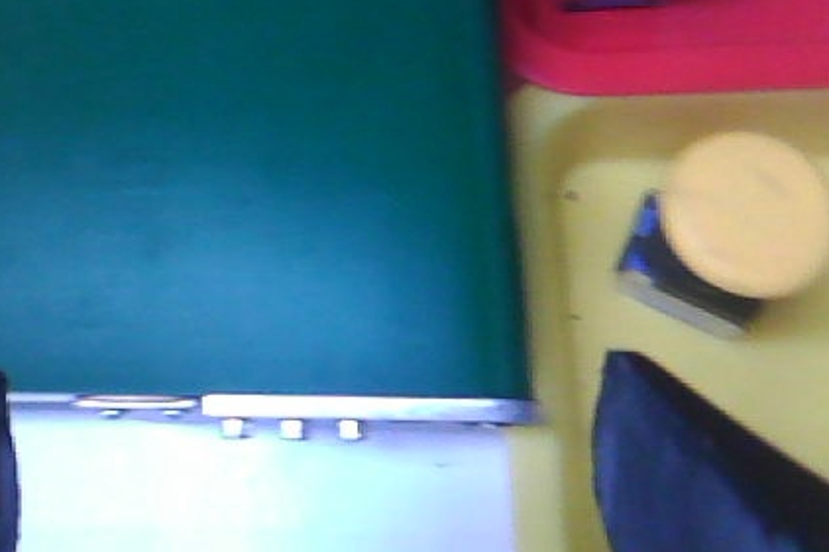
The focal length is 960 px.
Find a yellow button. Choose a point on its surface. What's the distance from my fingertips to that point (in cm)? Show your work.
Where the fingertips would meet: at (323, 437), depth ≈ 11.7 cm
Yellow button: at (747, 205), depth ≈ 21.9 cm
Ahead = object depth - fingertip depth = 21.9 - 11.7 = 10.2 cm
Right of the fingertips ≈ 9.8 cm
Down from the fingertips ≈ -2.4 cm
Distance = √(ahead² + right² + down²) = √(10.2² + 9.8² + (-2.4)²) = 14.3 cm
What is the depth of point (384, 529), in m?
0.284
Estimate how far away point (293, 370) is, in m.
0.231
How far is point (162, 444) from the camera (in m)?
0.298
